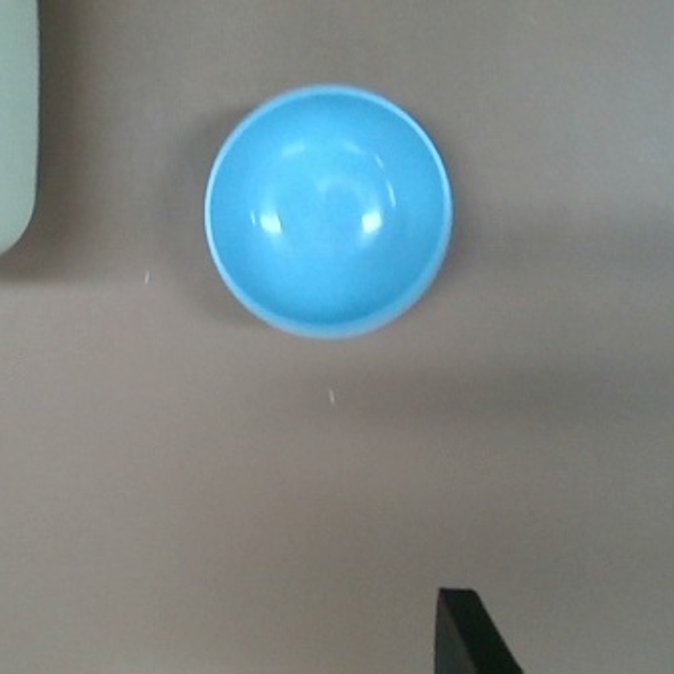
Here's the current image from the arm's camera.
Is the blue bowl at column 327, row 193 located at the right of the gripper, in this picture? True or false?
True
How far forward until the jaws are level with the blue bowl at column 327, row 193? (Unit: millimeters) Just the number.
304
